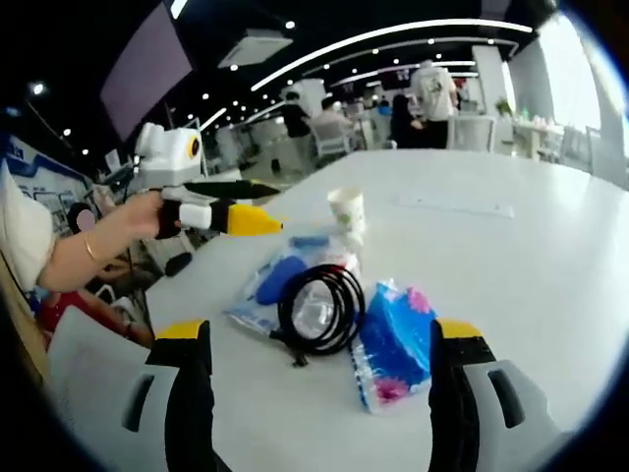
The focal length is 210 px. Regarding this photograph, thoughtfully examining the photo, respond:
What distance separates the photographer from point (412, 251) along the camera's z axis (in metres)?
0.318

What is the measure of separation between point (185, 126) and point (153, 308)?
0.569m

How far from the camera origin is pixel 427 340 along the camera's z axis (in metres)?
0.167

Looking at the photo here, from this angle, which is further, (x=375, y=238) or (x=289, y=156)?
(x=289, y=156)

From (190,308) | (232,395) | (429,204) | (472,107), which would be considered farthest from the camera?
(472,107)

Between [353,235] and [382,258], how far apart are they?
0.061m

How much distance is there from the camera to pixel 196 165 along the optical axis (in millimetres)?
213

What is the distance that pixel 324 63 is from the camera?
13.167 ft

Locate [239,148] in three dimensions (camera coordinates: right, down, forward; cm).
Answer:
(-205.7, -214.9, 483.0)

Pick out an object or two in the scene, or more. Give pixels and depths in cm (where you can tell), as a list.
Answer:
- blue pouch [267, 285]: 32.5 cm
- black coiled cable [319, 307]
- long white strip [457, 205]: 39.2 cm
- blue tissue pack [393, 339]: 17.3 cm
- white paper cup [346, 208]: 37.0 cm

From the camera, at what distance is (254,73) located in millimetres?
3524

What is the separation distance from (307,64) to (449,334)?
561.7 centimetres

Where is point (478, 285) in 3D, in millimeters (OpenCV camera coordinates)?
(216, 73, 215)

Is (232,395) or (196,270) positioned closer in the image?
(232,395)

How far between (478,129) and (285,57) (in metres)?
4.122

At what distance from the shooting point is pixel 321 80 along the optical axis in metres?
4.308

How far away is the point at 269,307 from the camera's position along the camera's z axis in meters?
0.288

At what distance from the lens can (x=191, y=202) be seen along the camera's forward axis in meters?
0.166
